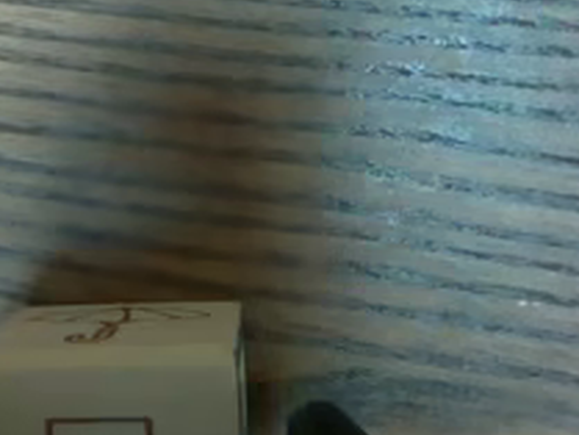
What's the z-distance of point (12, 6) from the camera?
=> 11.8 centimeters
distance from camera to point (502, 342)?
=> 12.4 centimeters
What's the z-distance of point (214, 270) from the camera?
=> 12.2 centimeters
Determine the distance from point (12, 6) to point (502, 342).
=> 7.9 centimeters
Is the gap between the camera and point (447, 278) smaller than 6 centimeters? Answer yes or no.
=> no
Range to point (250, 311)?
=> 12.3 centimeters
